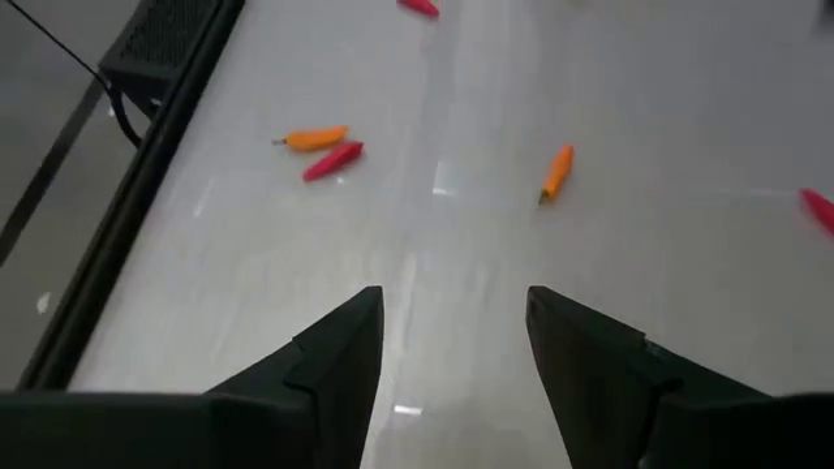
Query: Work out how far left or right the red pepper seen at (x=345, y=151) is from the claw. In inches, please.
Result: 3.0 in left.
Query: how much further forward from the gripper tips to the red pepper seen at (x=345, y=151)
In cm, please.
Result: 27.2 cm.
